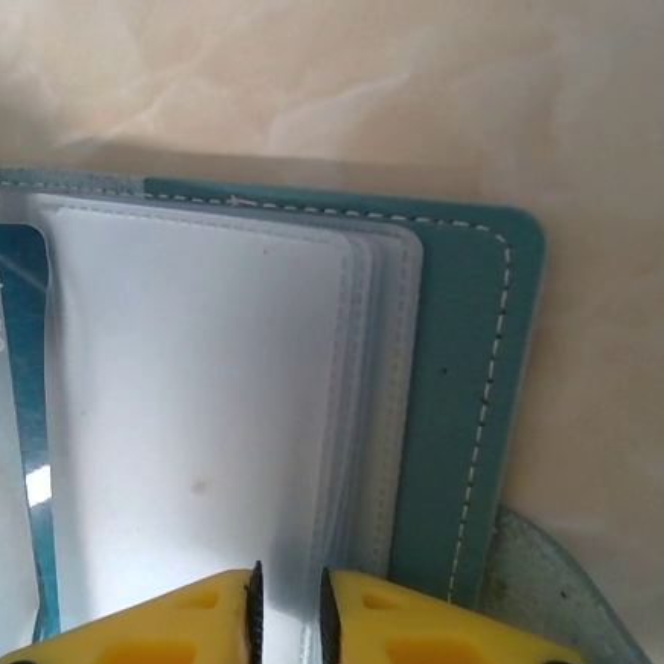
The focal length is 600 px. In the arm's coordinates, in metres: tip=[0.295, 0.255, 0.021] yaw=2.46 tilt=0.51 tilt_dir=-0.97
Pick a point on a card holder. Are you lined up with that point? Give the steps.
Card holder: at (471, 396)
Going straight down, the gripper lands at: (297, 591)
Error right in the picture ≈ 0.022 m
Error up in the picture ≈ 0.035 m
Picture right, in the arm's axes = (cos(yaw), sin(yaw)) = (cos(2.46), sin(2.46)) = (-0.777, 0.630)
Picture up, in the arm's axes = (-sin(yaw), cos(yaw)) = (-0.630, -0.777)
Move = error right × picture right + error up × picture up = 0.022 × (-0.777, 0.630) + 0.035 × (-0.630, -0.777) = (-0.039, -0.013) m
Goal = tip + move = (0.295, 0.255) + (-0.039, -0.013) = (0.256, 0.242) m
Length of the move = √((-0.039)² + (-0.013)²) = 0.041 m
Lined up (within 0.02 m)? 0.041 ≥ 0.02, so no
